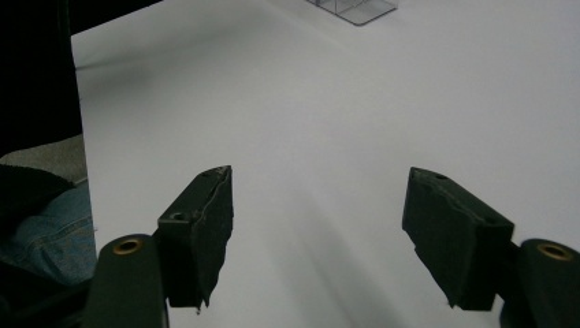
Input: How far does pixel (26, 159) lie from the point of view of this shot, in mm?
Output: 1300 mm
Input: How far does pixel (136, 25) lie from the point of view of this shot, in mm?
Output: 468 mm
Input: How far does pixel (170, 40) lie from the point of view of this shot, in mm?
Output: 408 mm
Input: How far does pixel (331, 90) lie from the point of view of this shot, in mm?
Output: 269 mm
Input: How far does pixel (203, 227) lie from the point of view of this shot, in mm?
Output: 72 mm
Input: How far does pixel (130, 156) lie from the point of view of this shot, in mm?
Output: 271 mm
